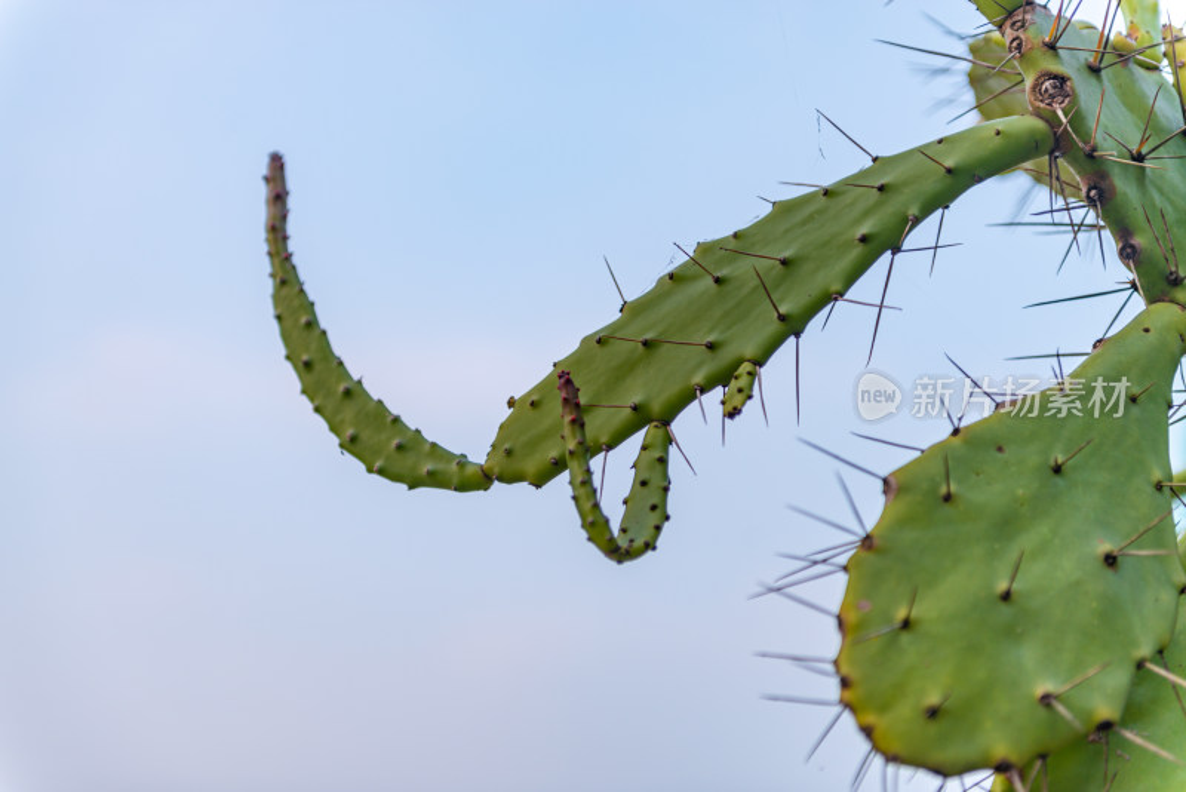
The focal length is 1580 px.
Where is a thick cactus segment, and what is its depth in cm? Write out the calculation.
Location: (750, 295)
Edges: (488, 464), (1031, 117)
Span in the image = sqrt((1031 - 488)^2 + (464 - 117)^2) = 644 px
Physical span ≈ 28.0 cm
Depth = focal length * physical span / span in the image = 1580 * 28.0 / 644 = 68.7 cm
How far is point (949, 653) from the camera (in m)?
0.582
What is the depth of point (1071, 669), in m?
0.584
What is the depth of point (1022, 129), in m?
0.695
